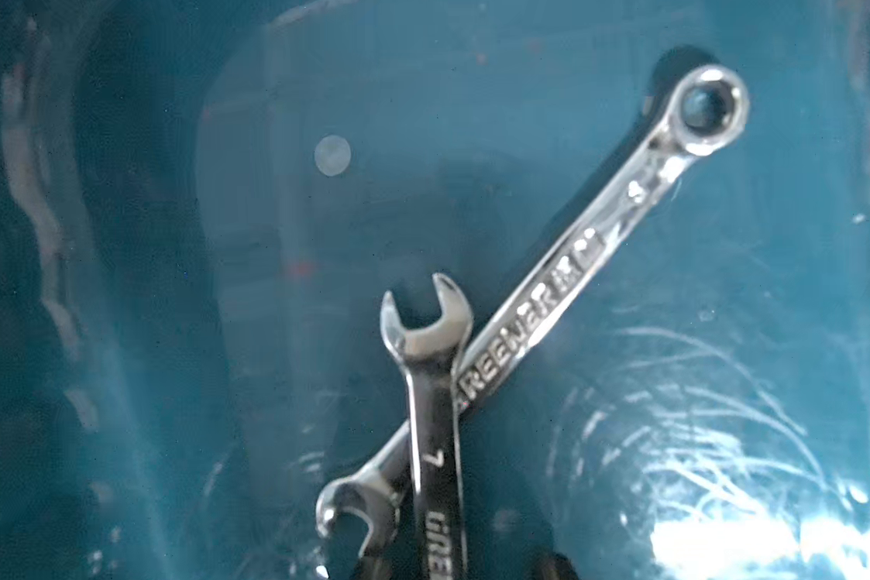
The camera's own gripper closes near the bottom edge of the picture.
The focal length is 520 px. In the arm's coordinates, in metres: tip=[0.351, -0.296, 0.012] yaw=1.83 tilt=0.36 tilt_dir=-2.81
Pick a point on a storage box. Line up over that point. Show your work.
Storage box: at (856, 324)
Going straight down, the gripper lands at: (467, 577)
Error right in the picture ~ 0.063 m
Error up in the picture ~ 0.045 m
Picture right, in the arm's axes = (cos(yaw), sin(yaw)) = (cos(1.83), sin(1.83)) = (-0.256, 0.967)
Picture up, in the arm's axes = (-sin(yaw), cos(yaw)) = (-0.967, -0.256)
Move = error right * picture right + error up * picture up = 0.063 * (-0.256, 0.967) + 0.045 * (-0.967, -0.256) = (-0.060, 0.049) m
Goal = tip + move = (0.351, -0.296) + (-0.060, 0.049) = (0.291, -0.247) m
Distance to move = sqrt((-0.060)**2 + 0.049**2) = 0.077 m
Already lined up (within 0.02 m)? 0.077 >= 0.02, so no
